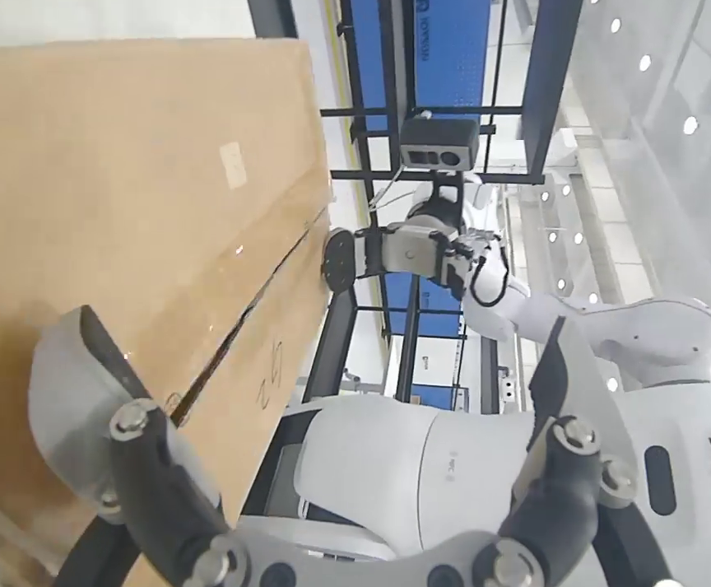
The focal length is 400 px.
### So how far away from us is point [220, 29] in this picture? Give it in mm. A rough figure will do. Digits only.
458

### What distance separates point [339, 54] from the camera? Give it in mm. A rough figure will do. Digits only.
2820

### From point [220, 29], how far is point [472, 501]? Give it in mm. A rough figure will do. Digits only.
640

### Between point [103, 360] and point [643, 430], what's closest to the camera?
point [103, 360]

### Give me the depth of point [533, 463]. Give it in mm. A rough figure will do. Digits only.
77

